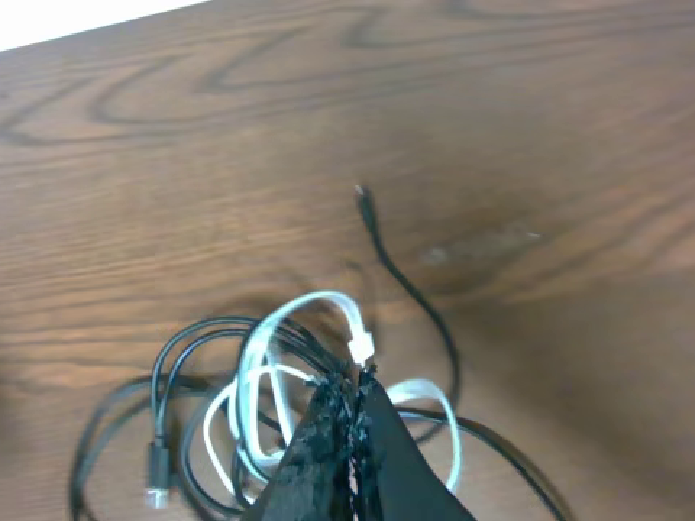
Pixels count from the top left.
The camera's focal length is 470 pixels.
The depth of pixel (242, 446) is 28.8 cm.
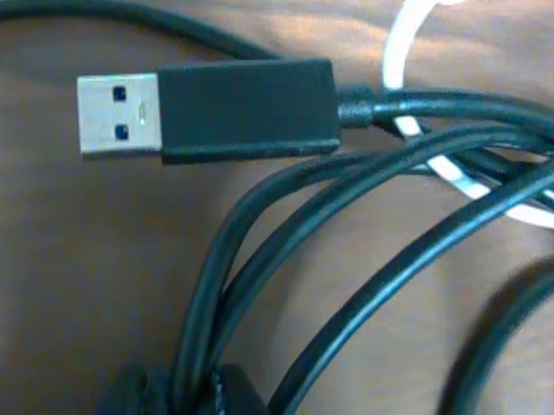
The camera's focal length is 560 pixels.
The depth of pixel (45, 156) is 10.3 cm.
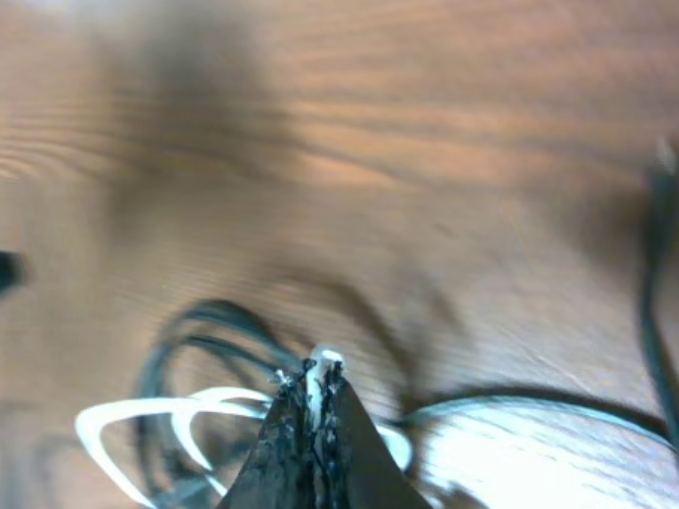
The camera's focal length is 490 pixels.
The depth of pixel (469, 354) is 18.7 cm.
